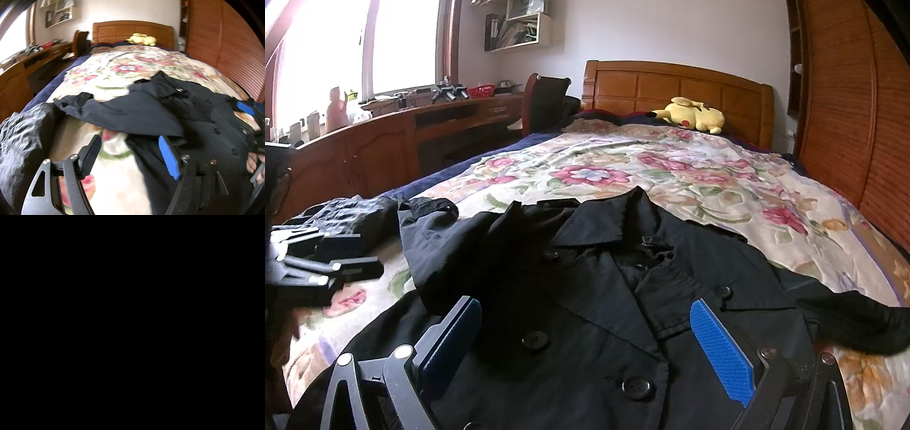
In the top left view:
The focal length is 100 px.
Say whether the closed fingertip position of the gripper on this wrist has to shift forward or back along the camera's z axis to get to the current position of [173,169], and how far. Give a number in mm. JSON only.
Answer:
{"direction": "back", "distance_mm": 69}

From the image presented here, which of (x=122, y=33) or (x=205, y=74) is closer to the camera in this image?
(x=205, y=74)

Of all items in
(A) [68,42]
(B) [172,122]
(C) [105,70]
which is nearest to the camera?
(B) [172,122]

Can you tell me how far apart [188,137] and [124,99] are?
0.175 m

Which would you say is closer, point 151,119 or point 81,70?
point 151,119

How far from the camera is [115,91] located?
0.362 m

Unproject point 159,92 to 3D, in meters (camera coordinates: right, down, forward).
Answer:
(0.101, -0.063, 0.336)

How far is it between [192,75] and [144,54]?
0.688 meters

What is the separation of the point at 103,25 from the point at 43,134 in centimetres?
180.5

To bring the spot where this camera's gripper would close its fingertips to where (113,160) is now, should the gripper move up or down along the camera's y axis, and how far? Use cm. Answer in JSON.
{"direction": "down", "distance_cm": 5.9}

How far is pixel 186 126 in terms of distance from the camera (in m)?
0.233

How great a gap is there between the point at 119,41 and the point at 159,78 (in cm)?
132.8

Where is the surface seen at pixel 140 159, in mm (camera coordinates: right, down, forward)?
(18, 80, 156)

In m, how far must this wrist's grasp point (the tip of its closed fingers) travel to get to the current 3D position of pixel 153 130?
0.044

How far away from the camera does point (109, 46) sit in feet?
4.057

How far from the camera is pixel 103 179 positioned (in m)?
0.142

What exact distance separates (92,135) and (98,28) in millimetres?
1782

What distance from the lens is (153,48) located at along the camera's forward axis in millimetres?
1221

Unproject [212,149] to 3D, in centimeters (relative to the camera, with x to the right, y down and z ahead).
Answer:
(19.1, 8.8, 16.6)

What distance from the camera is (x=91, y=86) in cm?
39.4

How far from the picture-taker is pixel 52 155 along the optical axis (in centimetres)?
16.2

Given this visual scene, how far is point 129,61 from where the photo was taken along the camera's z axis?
27.13 inches

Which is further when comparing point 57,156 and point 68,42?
point 68,42

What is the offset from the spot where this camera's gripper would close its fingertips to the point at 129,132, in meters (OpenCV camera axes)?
(0.001, -0.002, 0.032)

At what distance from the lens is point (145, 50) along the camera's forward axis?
45.69 inches

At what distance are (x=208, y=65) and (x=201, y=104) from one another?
0.741 metres

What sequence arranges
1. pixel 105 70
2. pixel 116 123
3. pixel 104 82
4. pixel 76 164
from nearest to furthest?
pixel 76 164, pixel 116 123, pixel 104 82, pixel 105 70
